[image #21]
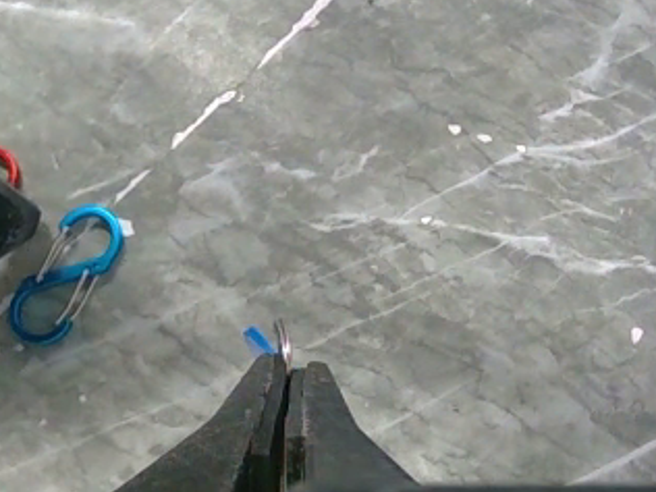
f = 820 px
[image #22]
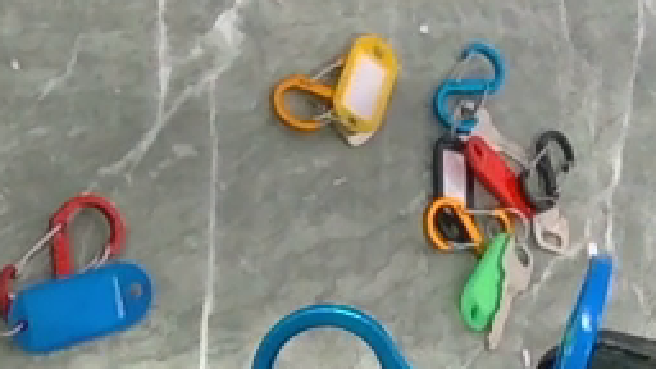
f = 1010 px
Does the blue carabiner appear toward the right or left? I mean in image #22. right
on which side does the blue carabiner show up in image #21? left
